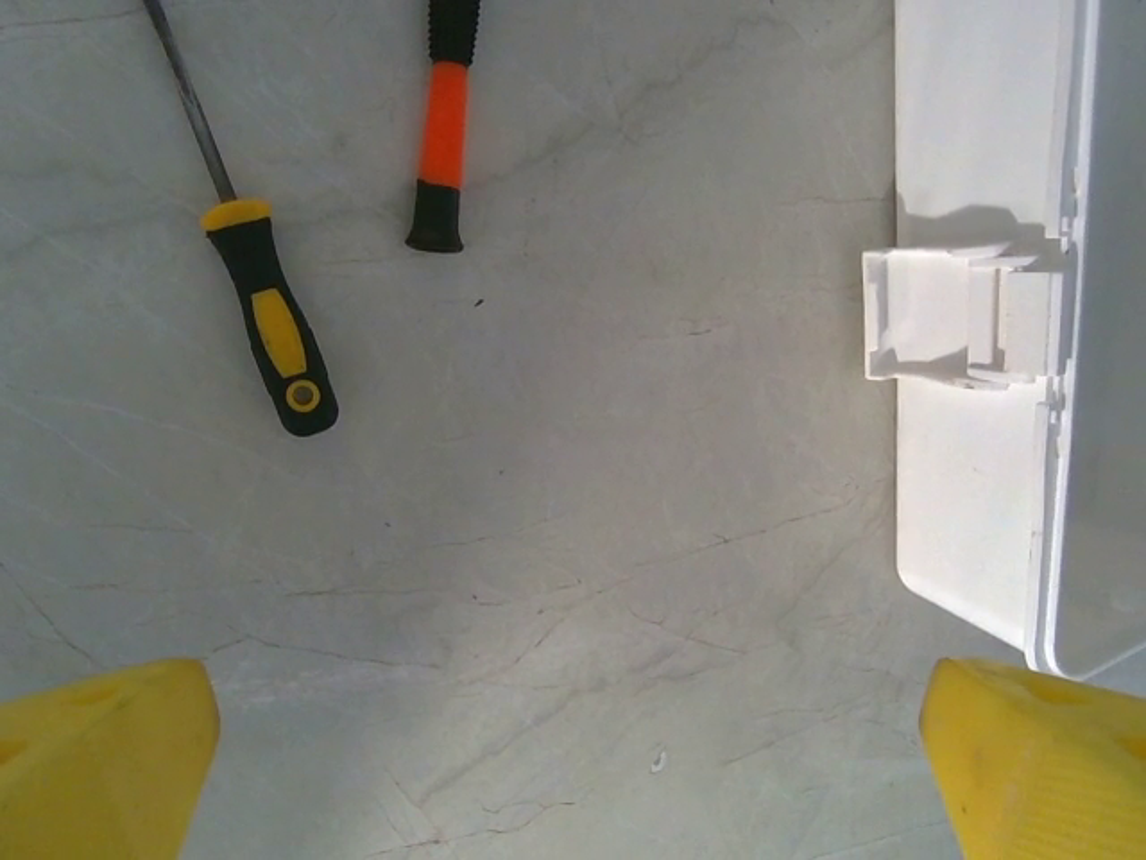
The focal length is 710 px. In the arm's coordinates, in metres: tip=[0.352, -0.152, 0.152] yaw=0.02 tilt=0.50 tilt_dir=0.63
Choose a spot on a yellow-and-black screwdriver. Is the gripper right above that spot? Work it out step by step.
Yellow-and-black screwdriver: pixel (269, 332)
Going straight down, the gripper lands at: (384, 482)
Error right in the picture: about -0.029 m
Error up in the picture: about 0.046 m
Picture right, in the arm's axes = (cos(yaw), sin(yaw)) = (cos(0.02), sin(0.02)) = (1.000, 0.020)
Picture up, in the arm's axes = (-sin(yaw), cos(yaw)) = (-0.020, 1.000)
Move = error right * picture right + error up * picture up = -0.029 * (1.000, 0.020) + 0.046 * (-0.020, 1.000) = (-0.030, 0.045) m
Goal = tip + move = (0.352, -0.152) + (-0.030, 0.045) = (0.322, -0.107) m
Distance to move = sqrt((-0.030)^2 + 0.045^2) = 0.054 m
Lined up (within 0.02 m)? 0.054 >= 0.02, so no
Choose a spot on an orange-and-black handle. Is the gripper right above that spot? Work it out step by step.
Orange-and-black handle: pixel (443, 144)
Going straight down, the gripper lands at: (384, 482)
Error right in the picture: about 0.018 m
Error up in the picture: about 0.096 m
Picture right, in the arm's axes = (cos(yaw), sin(yaw)) = (cos(0.02), sin(0.02)) = (1.000, 0.020)
Picture up, in the arm's axes = (-sin(yaw), cos(yaw)) = (-0.020, 1.000)
Move = error right * picture right + error up * picture up = 0.018 * (1.000, 0.020) + 0.096 * (-0.020, 1.000) = (0.016, 0.096) m
Goal = tip + move = (0.352, -0.152) + (0.016, 0.096) = (0.368, -0.056) m
Distance to move = sqrt(0.016^2 + 0.096^2) = 0.097 m
Lined up (within 0.02 m)? 0.097 >= 0.02, so no
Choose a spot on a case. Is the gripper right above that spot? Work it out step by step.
Case: pixel (976, 448)
Going straight down, the gripper lands at: (384, 482)
Error right in the picture: about 0.197 m
Error up in the picture: about 0.002 m
Picture right, in the arm's axes = (cos(yaw), sin(yaw)) = (cos(0.02), sin(0.02)) = (1.000, 0.020)
Picture up, in the arm's axes = (-sin(yaw), cos(yaw)) = (-0.020, 1.000)
Move = error right * picture right + error up * picture up = 0.197 * (1.000, 0.020) + 0.002 * (-0.020, 1.000) = (0.197, 0.006) m
Goal = tip + move = (0.352, -0.152) + (0.197, 0.006) = (0.549, -0.146) m
Distance to move = sqrt(0.197^2 + 0.006^2) = 0.197 m
Lined up (within 0.02 m)? 0.197 >= 0.02, so no
